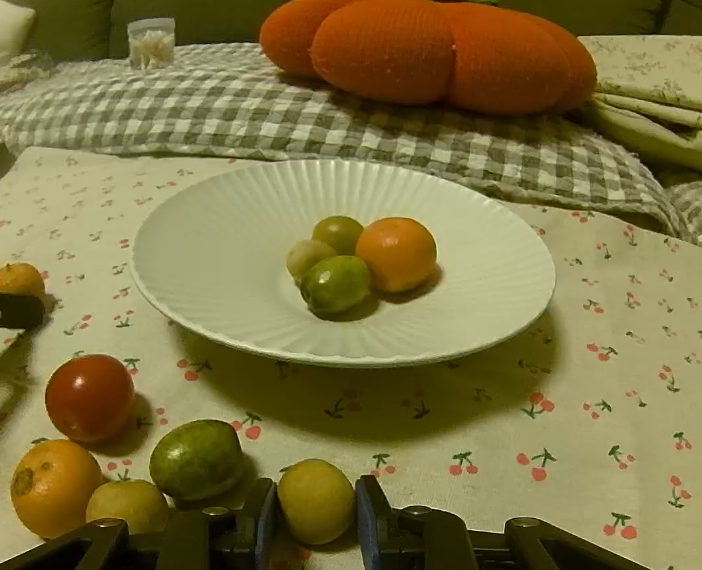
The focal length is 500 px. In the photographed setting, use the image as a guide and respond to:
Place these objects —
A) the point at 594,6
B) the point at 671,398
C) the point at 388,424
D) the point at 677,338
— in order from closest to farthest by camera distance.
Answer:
the point at 388,424
the point at 671,398
the point at 677,338
the point at 594,6

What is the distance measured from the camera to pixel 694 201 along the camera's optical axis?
43.5cm

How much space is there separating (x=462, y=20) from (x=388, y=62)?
0.09 meters

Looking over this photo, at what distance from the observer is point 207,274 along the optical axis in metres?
0.24

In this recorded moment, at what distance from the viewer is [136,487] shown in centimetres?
13.2

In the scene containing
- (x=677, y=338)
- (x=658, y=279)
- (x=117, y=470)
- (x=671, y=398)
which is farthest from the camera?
(x=658, y=279)

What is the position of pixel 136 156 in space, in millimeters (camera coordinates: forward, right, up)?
(463, -213, 138)

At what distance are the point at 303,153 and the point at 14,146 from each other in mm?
386

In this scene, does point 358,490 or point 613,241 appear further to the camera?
point 613,241

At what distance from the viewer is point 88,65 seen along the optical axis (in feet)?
2.96

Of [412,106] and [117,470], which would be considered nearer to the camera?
[117,470]

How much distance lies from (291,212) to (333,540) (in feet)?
0.71

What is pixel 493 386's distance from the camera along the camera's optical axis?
0.21 meters

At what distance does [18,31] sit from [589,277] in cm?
134.5

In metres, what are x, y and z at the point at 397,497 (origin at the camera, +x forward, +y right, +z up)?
(0.161, 0.017, -0.073)

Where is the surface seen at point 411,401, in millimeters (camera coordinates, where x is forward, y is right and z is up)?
(203, 26, -48)

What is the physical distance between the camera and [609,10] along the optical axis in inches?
27.67

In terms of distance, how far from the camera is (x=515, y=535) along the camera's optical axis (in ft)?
0.27

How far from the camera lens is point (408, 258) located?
0.25 meters

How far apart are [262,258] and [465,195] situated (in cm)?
13.2

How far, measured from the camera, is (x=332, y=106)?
17.51 inches

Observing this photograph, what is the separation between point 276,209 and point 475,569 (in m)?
0.26

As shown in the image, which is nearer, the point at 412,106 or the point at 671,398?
the point at 671,398
